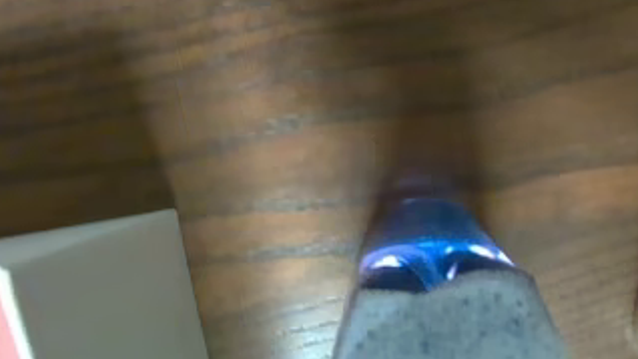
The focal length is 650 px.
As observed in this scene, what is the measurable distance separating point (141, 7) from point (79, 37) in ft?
0.067

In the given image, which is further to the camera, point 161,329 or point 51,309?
point 161,329

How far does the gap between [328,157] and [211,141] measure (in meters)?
0.035

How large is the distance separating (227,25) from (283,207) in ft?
0.185

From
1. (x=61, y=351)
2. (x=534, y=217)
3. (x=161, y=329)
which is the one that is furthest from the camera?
(x=534, y=217)

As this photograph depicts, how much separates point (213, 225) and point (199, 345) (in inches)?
1.45

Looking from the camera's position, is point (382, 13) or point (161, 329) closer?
point (161, 329)

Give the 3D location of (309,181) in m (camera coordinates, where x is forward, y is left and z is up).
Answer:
(0.204, 0.002, -0.001)

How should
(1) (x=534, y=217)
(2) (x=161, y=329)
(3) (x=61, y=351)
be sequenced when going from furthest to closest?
(1) (x=534, y=217), (2) (x=161, y=329), (3) (x=61, y=351)

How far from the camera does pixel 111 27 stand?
0.208 m

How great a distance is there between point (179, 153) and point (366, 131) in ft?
0.186

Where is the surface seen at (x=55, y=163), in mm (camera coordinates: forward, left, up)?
(212, 78, 4)

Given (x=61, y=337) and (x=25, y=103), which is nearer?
(x=61, y=337)

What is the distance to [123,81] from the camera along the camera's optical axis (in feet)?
0.684

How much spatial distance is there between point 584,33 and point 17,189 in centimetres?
17.9

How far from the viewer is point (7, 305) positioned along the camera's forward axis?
0.386 feet

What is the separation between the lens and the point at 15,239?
0.195 m

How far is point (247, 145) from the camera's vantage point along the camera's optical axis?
0.674 ft

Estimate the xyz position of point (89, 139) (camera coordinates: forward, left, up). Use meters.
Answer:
(0.210, 0.067, 0.011)

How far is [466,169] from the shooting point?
0.650 ft

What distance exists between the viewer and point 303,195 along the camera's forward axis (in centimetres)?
20.4

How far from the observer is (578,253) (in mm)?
196

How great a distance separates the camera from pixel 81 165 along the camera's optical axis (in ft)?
0.693
